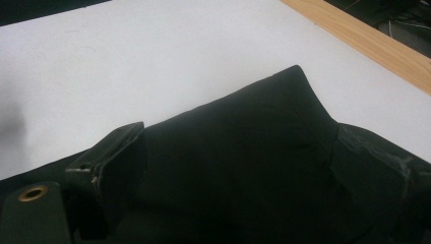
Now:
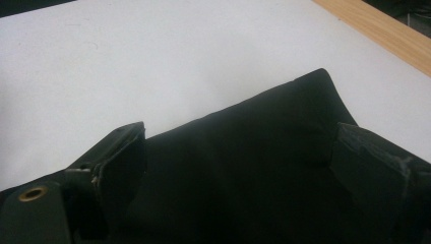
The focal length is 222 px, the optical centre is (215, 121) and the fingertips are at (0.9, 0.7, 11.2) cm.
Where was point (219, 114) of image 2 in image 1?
[207, 106]
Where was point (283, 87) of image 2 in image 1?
[263, 82]
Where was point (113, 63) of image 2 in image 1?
[109, 65]
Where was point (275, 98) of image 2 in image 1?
[256, 90]
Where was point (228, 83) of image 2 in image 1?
[214, 80]
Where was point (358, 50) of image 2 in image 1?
[330, 50]
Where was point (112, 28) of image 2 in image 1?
[108, 34]
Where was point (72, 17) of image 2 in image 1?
[70, 25]
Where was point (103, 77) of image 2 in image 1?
[100, 77]
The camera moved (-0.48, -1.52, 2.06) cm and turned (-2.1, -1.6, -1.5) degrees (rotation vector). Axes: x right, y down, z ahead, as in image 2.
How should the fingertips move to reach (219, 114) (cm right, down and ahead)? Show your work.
In image 1: (207, 106)
Lens distortion: small
With the camera's turn undone = (207, 106) rotated by (2.1, 1.6, 1.5) degrees = (214, 98)
Shift in y = 98 - 114 = -16 px
Pixels from centre = 98 - 121 = -23 px
Depth = (focal length · move down - pixels from centre · move ahead) / shift = (222 · (-1.52) - (-23) · 2.06) / (-16) = (-337.44 - (-47.38)) / (-16) = -290.06 / (-16) = 18.1 cm
Right of the camera = (x - centre x) · depth / focal length = (219 - 215) · 18.1 / 222 = 0.3 cm
Down from the camera = (y - centre y) · depth / focal length = (114 - 121) · 18.1 / 222 = -0.6 cm
Offset = (right, down, depth) - fingertips = (0.3, -0.6, 18.1) - (0.9, 0.7, 11.2) = (-0.6, -1.3, 6.9) cm
Is that point where the fingertips would close? no
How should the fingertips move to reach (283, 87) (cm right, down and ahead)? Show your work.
In image 1: (263, 82)
Lens distortion: small
With the camera's turn undone = (263, 82) rotated by (2.1, 1.6, 1.5) degrees = (271, 75)
Shift in x = 271 - 283 = -12 px
Pixels from centre = 271 - 215 = 56 px
Depth = (focal length · move right - pixels from centre · move ahead) / shift = (222 · (-0.48) - 56 · 2.06) / (-12) = (-106.56 - 115.36) / (-12) = -221.92 / (-12) = 18.5 cm
Right of the camera = (x - centre x) · depth / focal length = (283 - 215) · 18.5 / 222 = 5.7 cm
Down from the camera = (y - centre y) · depth / focal length = (87 - 121) · 18.5 / 222 = -2.8 cm
Offset = (right, down, depth) - fingertips = (5.7, -2.8, 18.5) - (0.9, 0.7, 11.2) = (4.8, -3.5, 7.3) cm
Is that point where the fingertips would close? no
